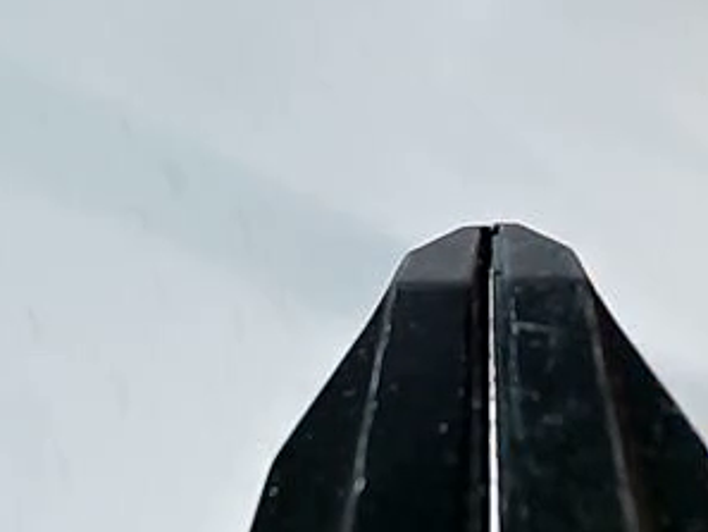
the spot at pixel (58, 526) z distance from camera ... 6 in
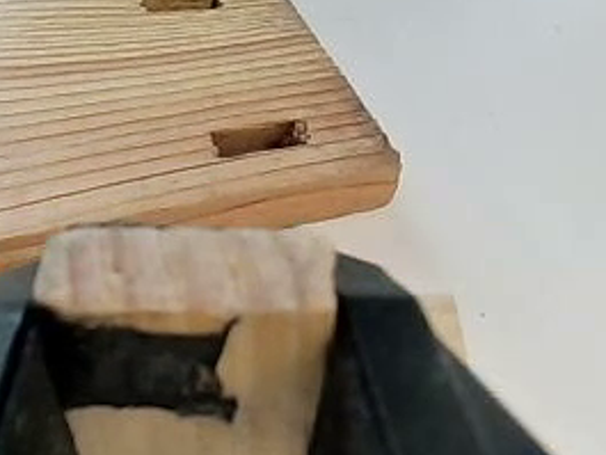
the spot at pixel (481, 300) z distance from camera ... 10 in
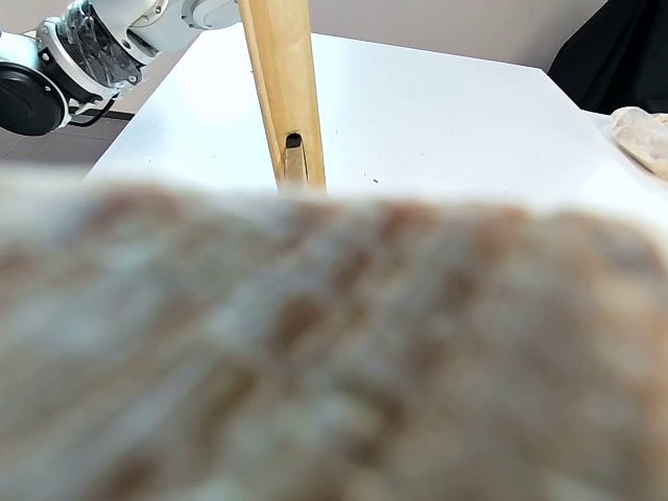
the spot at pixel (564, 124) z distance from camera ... 23 in
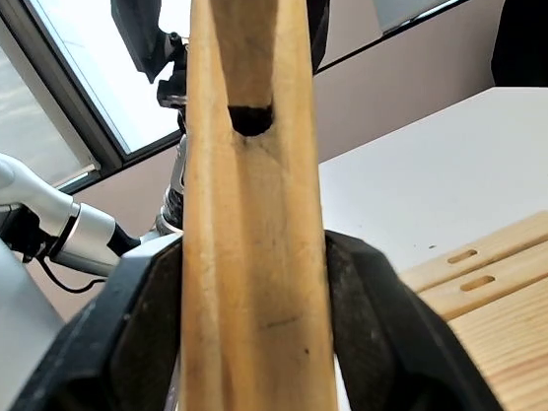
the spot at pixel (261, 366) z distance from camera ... 3 in
